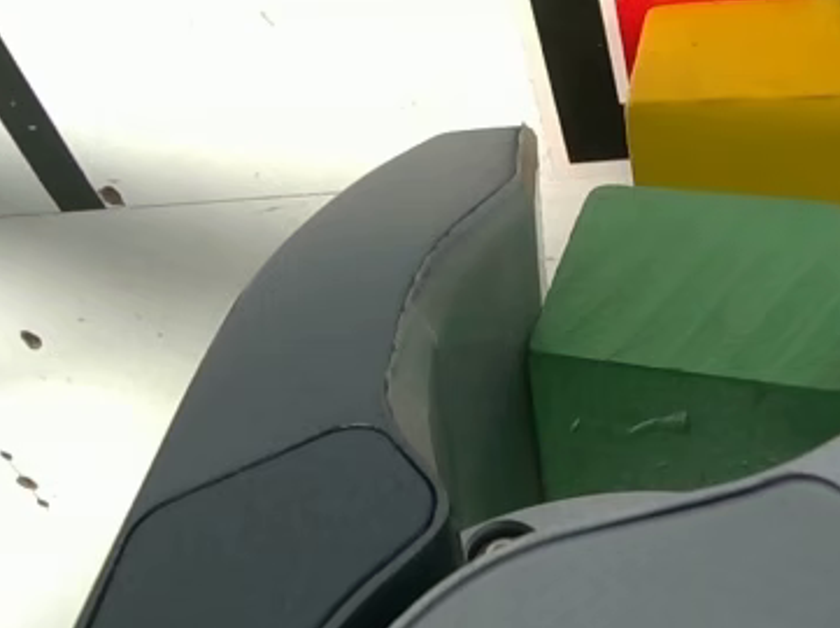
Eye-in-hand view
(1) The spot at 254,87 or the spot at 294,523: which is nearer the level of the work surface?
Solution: spot at 254,87
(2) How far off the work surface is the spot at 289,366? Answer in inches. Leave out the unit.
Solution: 6.6
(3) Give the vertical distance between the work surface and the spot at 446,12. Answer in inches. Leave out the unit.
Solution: 0.0
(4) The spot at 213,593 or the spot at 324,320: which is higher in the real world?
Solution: spot at 213,593
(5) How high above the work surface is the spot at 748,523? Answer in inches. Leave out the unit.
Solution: 7.2
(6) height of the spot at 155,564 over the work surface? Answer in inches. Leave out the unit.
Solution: 7.4
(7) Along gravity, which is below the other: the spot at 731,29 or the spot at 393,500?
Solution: spot at 731,29
